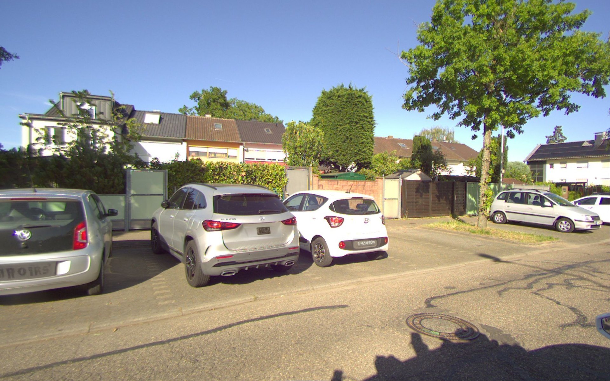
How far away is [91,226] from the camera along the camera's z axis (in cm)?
450

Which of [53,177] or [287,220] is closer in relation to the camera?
[287,220]

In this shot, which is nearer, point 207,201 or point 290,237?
point 207,201

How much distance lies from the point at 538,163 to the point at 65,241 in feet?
203

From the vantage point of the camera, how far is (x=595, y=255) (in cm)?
808

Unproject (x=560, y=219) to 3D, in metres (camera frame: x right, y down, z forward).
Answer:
(10.42, 1.05, 12.88)

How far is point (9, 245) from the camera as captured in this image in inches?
150

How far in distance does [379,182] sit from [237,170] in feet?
21.8

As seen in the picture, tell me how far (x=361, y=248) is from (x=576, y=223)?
37.5ft

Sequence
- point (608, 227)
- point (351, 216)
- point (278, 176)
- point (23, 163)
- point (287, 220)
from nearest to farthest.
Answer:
1. point (287, 220)
2. point (351, 216)
3. point (23, 163)
4. point (278, 176)
5. point (608, 227)

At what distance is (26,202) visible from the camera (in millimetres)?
3998

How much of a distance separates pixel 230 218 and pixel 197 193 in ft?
3.02

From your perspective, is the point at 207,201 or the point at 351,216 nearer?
the point at 207,201

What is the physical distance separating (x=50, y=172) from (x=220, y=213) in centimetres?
695

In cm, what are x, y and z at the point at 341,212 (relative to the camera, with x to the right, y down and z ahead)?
(68, 37, 620)

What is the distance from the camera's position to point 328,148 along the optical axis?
21.0 meters

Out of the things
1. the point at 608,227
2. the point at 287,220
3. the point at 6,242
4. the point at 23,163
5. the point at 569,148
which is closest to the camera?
the point at 6,242

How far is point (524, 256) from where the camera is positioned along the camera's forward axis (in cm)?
798

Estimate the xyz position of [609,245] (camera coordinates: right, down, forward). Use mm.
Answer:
(9475, 1587, 9816)

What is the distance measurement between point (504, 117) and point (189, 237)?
432 inches

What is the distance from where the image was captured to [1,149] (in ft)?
26.7

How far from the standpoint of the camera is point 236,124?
32443 mm

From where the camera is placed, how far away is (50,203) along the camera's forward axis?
4.11m
